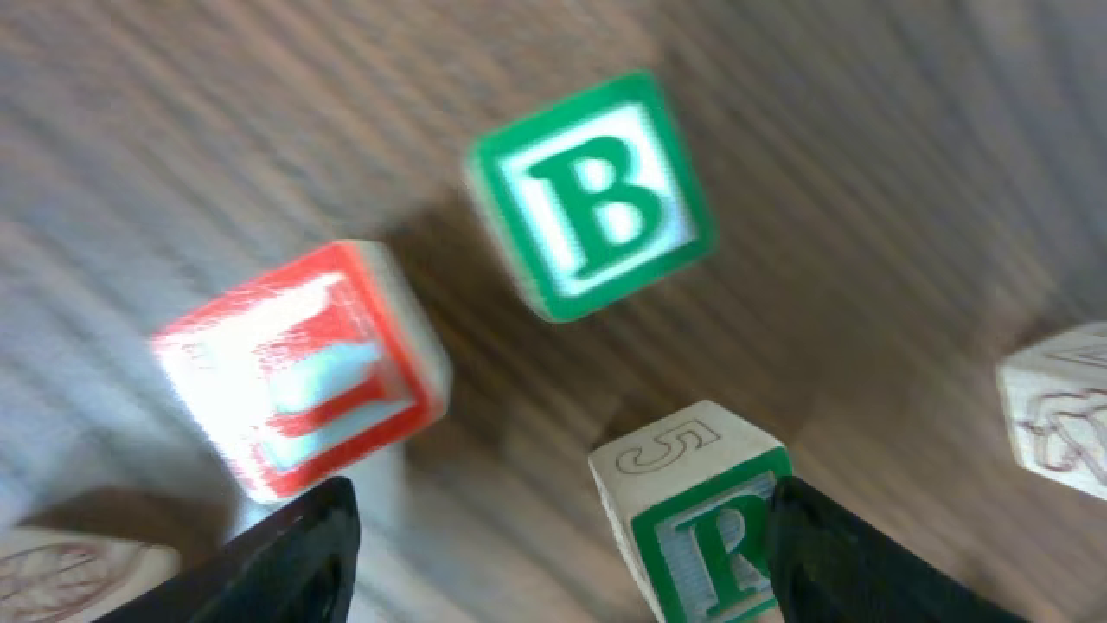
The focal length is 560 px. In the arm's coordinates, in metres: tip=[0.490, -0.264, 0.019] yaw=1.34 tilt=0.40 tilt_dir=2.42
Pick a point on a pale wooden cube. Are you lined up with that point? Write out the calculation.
Pale wooden cube: at (1050, 374)
Spot straight below the gripper: (531, 461)
Error right in the picture ≈ 0.113 m
Error up in the picture ≈ 0.017 m
Picture right, in the arm's axes = (cos(yaw), sin(yaw)) = (cos(1.34), sin(1.34)) = (0.229, 0.973)
Picture up, in the arm's axes = (-sin(yaw), cos(yaw)) = (-0.973, 0.229)
Move = error right × picture right + error up × picture up = 0.113 × (0.229, 0.973) + 0.017 × (-0.973, 0.229) = (0.009, 0.114) m
Goal = tip + move = (0.490, -0.264) + (0.009, 0.114) = (0.499, -0.150) m
Length of the move = √(0.009² + 0.114²) = 0.114 m
Lined up (within 0.02 m)? 0.114 ≥ 0.02, so no
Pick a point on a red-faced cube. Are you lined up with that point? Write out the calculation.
Red-faced cube: at (305, 362)
Spot straight below the gripper: (531, 461)
Error right in the picture ≈ -0.036 m
Error up in the picture ≈ 0.027 m
Picture right, in the arm's axes = (cos(yaw), sin(yaw)) = (cos(1.34), sin(1.34)) = (0.229, 0.973)
Picture up, in the arm's axes = (-sin(yaw), cos(yaw)) = (-0.973, 0.229)
Move = error right × picture right + error up × picture up = -0.036 × (0.229, 0.973) + 0.027 × (-0.973, 0.229) = (-0.035, -0.029) m
Goal = tip + move = (0.490, -0.264) + (-0.035, -0.029) = (0.455, -0.293) m
Length of the move = √((-0.035)² + (-0.029)²) = 0.045 m
Lined up (within 0.02 m)? 0.045 ≥ 0.02, so no
